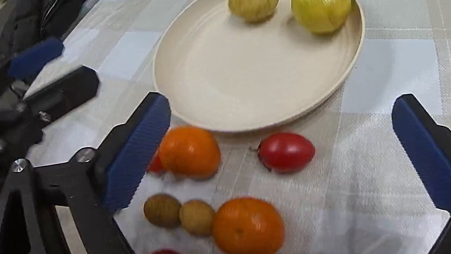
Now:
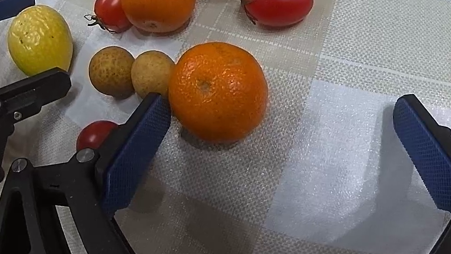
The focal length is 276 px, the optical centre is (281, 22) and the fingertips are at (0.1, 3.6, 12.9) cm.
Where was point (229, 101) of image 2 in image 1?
[256, 240]
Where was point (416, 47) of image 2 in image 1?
[405, 170]
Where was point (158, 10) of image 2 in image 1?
[193, 168]
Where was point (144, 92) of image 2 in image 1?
[193, 232]
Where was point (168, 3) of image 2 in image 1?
[200, 163]
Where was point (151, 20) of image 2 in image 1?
[188, 174]
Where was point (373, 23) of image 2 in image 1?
[367, 156]
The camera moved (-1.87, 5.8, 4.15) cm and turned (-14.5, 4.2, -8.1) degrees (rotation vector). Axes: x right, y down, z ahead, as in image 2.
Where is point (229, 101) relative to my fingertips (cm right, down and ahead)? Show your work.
Same point in image 1: (256, 240)
Lens distortion: too large to triangulate
Depth: about 10.4 cm
Right of the camera = (x - centre x) * depth / focal length = (229 - 281) * 10.4 / 276 = -2.0 cm
Down from the camera = (y - centre y) * depth / focal length = (101 - 22) * 10.4 / 276 = 3.0 cm
Offset = (right, down, depth) - fingertips = (-2.0, 3.0, 10.4) - (0.1, 3.6, 12.9) = (-2.1, -0.6, -2.5) cm
Would closing now pinch that exact spot? maybe
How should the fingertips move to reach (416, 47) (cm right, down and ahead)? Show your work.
Same point in image 1: (405, 170)
Lens distortion: too large to triangulate
Depth: about 15.5 cm
Right of the camera: about 8.4 cm
Down from the camera: about 1.5 cm
Offset = (right, down, depth) - fingertips = (8.4, 1.5, 15.5) - (0.1, 3.6, 12.9) = (8.3, -2.1, 2.6) cm
Would closing now pinch that exact spot? no
